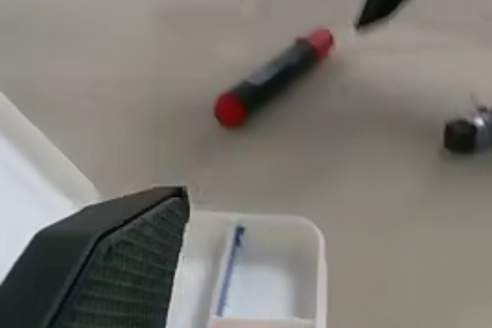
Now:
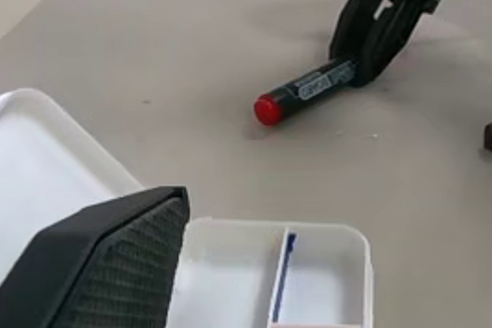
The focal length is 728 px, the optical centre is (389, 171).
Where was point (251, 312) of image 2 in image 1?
[193, 306]
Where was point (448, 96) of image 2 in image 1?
[407, 98]
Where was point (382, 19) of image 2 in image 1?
moved
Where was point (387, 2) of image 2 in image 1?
moved
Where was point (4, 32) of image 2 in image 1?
out of view
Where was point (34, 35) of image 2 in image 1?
out of view
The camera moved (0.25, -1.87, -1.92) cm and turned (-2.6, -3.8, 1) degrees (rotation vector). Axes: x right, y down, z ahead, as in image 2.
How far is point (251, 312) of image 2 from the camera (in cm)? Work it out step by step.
Match in image 1: (193, 306)
Lens distortion: small
With the camera's turn undone = (193, 306) rotated by (2.6, 3.8, -1) degrees = (247, 273)
Disparity in y = 273 - 312 = -39 px
Pixels from centre = 273 - 171 = 102 px
Depth = (focal length × move down - pixels from centre × move ahead) / disparity = (728 × (-1.87) - 102 × (-1.92)) / (-39) = (-1361.36 - (-195.84)) / (-39) = -1165.52 / (-39) = 29.9 cm
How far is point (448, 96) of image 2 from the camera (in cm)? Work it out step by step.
Match in image 1: (407, 98)
Lens distortion: small
With the camera's turn undone = (407, 98) rotated by (2.6, 3.8, -1) degrees = (454, 63)
Disparity in y = 63 - 96 = -33 px
Pixels from centre = 63 - 171 = -108 px
Depth = (focal length × move down - pixels from centre × move ahead) / disparity = (728 × (-1.87) - (-108) × (-1.92)) / (-33) = (-1361.36 - 207.36) / (-33) = -1568.72 / (-33) = 47.5 cm
